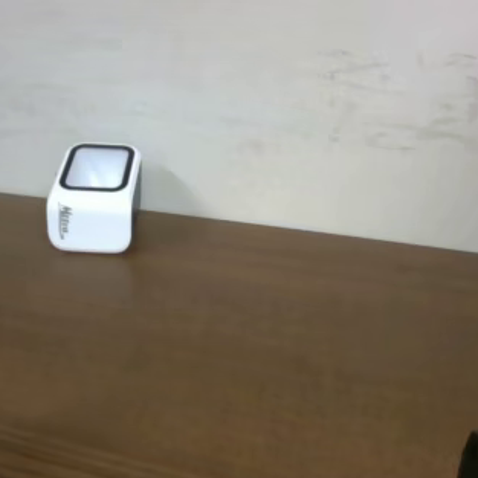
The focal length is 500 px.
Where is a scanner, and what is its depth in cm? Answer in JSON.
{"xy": [95, 194], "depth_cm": 52.5}
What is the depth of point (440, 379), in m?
0.388
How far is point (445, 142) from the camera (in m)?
0.550
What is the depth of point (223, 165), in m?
0.612
